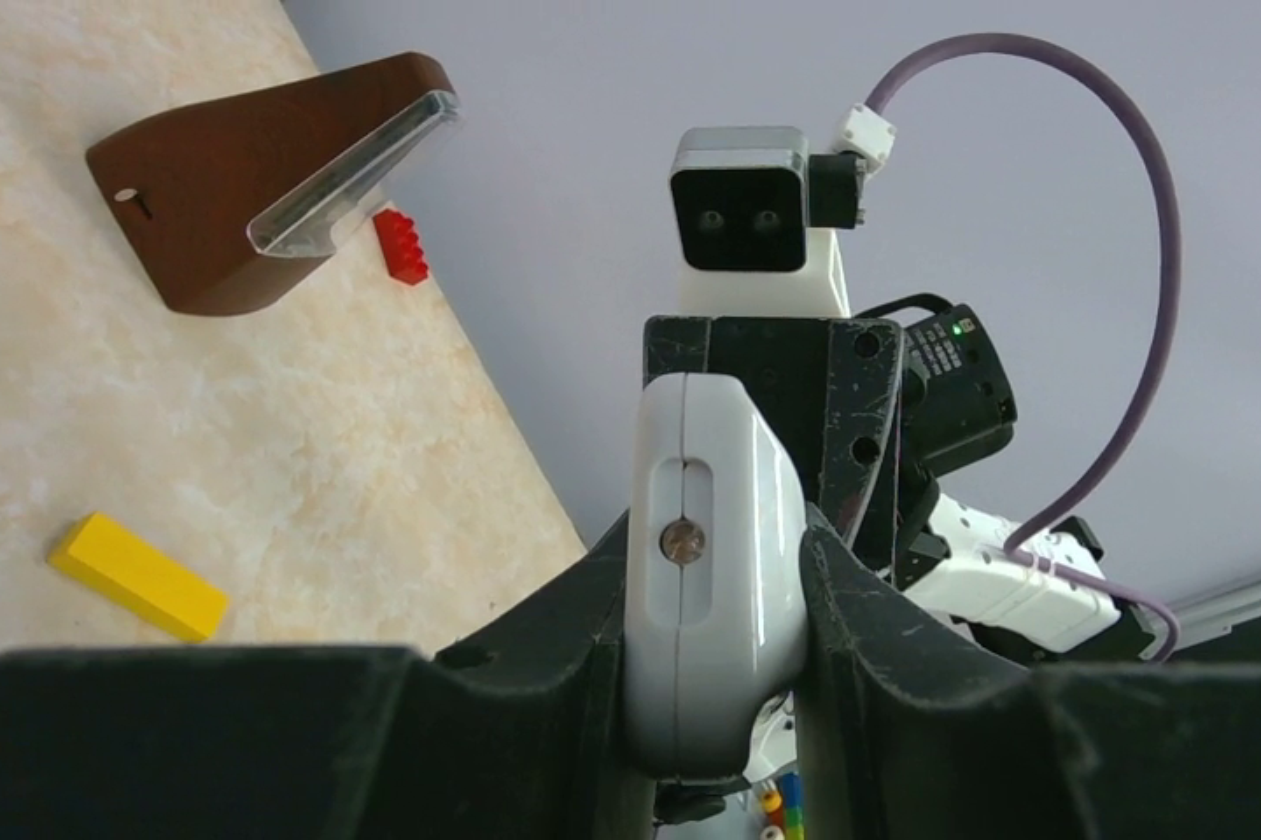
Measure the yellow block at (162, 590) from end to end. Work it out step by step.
Actual span ≈ 7.5 cm
Opposite edges: (69, 534), (217, 623)
Span in the image = √((217 - 69)² + (623 - 534)²) = 173 px
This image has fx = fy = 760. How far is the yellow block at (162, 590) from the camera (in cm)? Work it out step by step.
Distance = focal length × actual span / span in the image = 760 × 7.5 / 173 = 32.9 cm
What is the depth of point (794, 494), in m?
0.113
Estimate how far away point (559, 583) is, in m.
0.098
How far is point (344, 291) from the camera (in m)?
0.608
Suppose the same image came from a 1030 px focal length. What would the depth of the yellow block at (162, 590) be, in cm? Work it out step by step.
Distance = focal length × actual span / span in the image = 1030 × 7.5 / 173 = 44.7 cm
